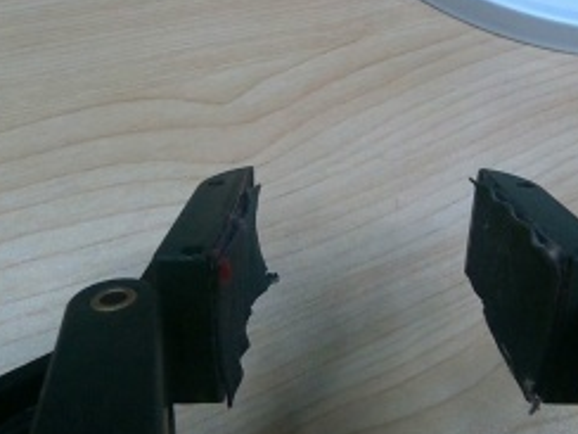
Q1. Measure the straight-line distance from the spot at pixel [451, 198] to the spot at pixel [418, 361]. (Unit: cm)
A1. 5.3

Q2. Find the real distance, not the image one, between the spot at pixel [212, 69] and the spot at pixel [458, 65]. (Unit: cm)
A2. 9.1

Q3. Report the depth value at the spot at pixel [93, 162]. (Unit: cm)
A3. 16.1

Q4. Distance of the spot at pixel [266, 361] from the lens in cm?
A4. 13.1

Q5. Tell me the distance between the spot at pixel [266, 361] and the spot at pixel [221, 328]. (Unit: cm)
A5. 5.7

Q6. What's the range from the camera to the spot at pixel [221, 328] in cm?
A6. 7.8

